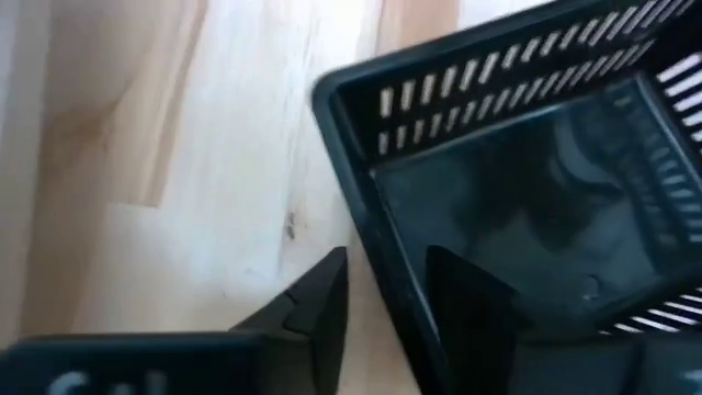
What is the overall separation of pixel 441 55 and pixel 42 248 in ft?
0.511

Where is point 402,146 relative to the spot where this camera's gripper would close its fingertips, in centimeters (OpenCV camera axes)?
(0.7, -3.9, 2.0)

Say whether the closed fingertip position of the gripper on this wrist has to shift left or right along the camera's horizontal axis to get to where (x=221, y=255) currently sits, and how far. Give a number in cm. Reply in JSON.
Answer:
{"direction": "left", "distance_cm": 6.1}

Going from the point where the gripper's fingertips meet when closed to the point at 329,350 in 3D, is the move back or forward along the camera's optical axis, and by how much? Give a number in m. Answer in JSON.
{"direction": "back", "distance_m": 0.036}

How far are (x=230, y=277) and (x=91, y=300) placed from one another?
0.051m

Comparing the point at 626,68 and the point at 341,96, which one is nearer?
the point at 341,96

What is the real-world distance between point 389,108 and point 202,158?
8.3 cm

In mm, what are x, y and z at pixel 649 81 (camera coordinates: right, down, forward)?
(124, -50, 147)

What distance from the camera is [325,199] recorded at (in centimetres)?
14.1

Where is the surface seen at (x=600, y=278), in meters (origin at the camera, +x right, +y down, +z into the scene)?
(0.094, 0.029, 0.134)

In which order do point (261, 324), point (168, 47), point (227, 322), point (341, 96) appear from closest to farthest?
point (261, 324) → point (341, 96) → point (227, 322) → point (168, 47)

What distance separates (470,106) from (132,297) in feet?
0.456

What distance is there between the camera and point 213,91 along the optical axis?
0.148 metres

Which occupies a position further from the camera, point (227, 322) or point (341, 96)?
point (227, 322)

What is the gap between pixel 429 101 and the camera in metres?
0.106

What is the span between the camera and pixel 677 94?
14.3cm

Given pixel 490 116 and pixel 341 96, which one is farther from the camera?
pixel 490 116

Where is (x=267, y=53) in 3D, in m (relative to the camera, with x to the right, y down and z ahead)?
(-0.038, -0.064, 0.153)

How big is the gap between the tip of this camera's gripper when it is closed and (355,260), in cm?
2.8

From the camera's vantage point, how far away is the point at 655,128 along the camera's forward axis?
145 millimetres

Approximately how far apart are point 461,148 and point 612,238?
0.068 m

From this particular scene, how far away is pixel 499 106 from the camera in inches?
5.08

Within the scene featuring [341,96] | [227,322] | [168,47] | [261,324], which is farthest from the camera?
[168,47]

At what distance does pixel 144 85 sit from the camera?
14.8cm

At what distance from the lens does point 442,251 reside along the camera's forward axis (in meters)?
0.101

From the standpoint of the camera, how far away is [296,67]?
0.152 metres
